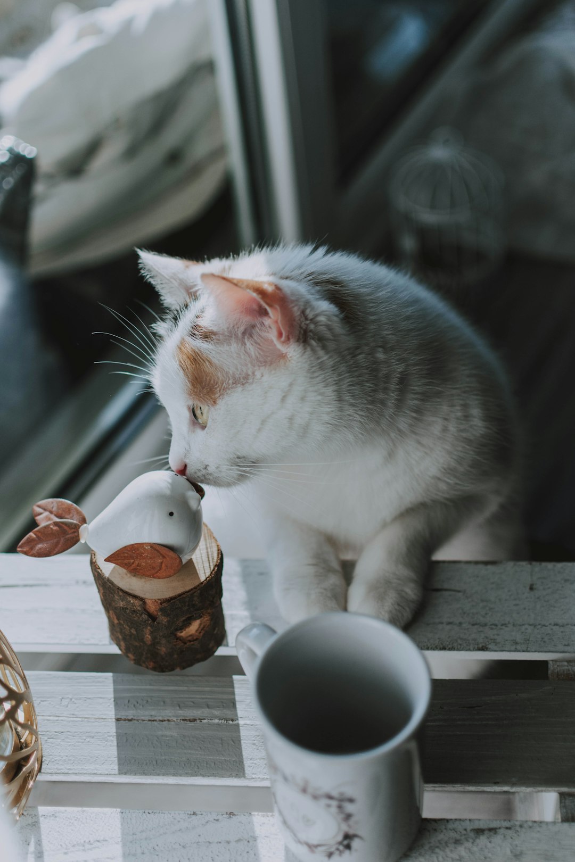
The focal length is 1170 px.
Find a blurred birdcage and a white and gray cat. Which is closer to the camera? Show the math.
Blurred birdcage: at (446, 212), depth ≈ 157.4 cm
White and gray cat: at (339, 421), depth ≈ 66.5 cm
Depths: 66.5 < 157.4
Closer to the camera: white and gray cat
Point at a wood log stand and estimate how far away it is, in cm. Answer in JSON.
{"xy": [165, 610], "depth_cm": 63.2}
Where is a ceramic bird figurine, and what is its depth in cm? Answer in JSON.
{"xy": [128, 527], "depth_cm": 60.6}
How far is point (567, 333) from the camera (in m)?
1.58
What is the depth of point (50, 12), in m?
1.18
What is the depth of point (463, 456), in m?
0.72
